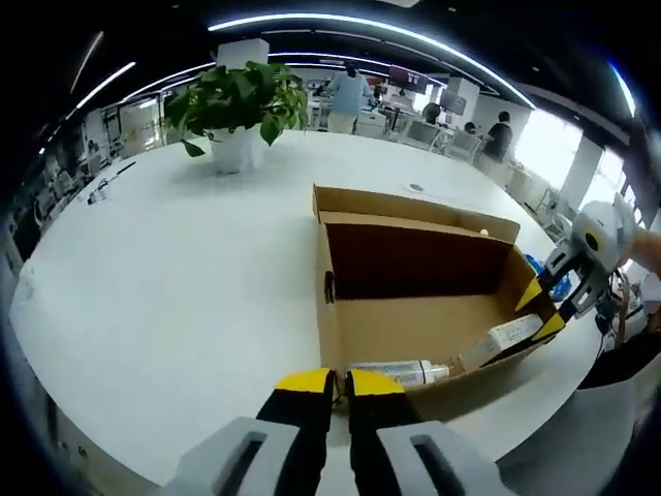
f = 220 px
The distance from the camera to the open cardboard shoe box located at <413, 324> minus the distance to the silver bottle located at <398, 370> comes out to 7 cm.
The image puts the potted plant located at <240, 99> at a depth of 30 cm.
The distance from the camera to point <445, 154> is 261 cm.
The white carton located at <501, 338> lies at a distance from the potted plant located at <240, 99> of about 56 cm.
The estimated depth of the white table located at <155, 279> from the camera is 23 cm.
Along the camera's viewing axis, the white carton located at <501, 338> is 17 cm out.
